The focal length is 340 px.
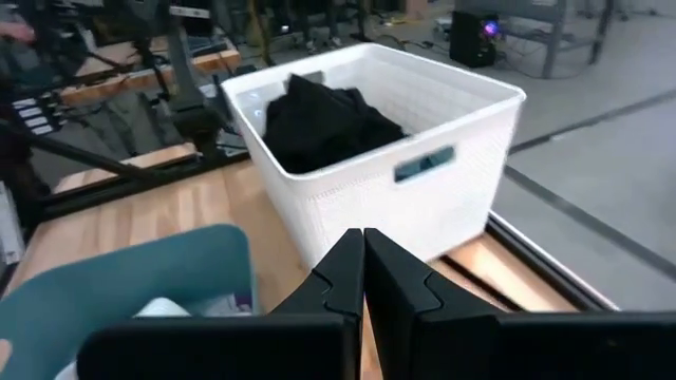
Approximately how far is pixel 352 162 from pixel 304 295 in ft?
0.857

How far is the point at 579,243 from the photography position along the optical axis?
5.351ft

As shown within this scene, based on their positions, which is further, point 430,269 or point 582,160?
point 582,160

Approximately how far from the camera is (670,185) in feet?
6.169

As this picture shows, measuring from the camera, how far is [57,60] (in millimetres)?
1570

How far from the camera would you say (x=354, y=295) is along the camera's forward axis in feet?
0.215

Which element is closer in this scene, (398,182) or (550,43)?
(398,182)

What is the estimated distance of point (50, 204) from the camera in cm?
71.1

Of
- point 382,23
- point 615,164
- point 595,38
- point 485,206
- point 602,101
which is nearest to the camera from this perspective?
point 485,206

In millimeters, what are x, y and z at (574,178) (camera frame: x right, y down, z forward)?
(1415, -70, 2015)

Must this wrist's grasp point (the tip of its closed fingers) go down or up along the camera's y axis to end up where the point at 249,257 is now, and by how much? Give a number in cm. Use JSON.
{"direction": "down", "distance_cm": 5.7}

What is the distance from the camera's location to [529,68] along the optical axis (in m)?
3.391

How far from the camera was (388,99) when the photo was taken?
639 millimetres

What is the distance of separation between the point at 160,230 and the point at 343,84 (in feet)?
1.449

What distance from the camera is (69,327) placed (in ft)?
1.381

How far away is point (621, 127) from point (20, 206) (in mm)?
3197

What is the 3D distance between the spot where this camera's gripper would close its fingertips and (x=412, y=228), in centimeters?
32.3

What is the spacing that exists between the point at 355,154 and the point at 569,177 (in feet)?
6.770

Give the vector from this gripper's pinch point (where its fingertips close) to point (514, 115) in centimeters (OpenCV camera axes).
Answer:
(18.8, -10.2, 26.9)

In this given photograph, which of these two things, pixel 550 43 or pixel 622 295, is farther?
pixel 550 43

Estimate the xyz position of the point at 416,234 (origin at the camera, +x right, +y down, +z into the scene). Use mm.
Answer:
(103, 56, 434)

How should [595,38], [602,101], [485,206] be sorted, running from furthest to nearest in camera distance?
[595,38] → [602,101] → [485,206]

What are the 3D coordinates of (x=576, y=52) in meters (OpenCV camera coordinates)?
(2.558, -1.473, 3.603)

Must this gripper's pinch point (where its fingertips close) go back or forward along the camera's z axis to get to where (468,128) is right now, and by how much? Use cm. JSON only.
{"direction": "forward", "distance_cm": 25.0}

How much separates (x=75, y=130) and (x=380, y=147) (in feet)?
5.598

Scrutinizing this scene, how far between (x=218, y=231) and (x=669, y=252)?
1.998m

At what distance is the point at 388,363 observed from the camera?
3.09 inches
